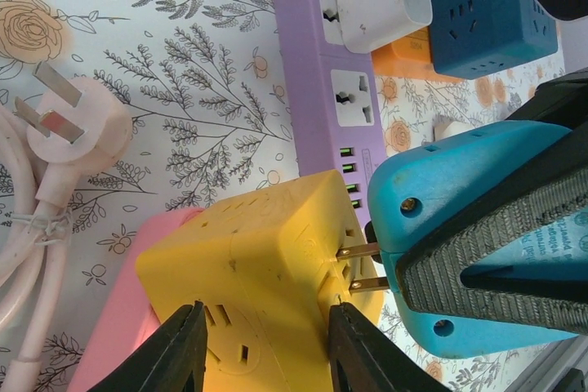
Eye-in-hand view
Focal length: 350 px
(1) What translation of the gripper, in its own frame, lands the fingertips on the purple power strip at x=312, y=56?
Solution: 27 millimetres to the right, 58 millimetres up and 147 millimetres forward
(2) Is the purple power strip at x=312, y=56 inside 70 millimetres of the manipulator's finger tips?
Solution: no
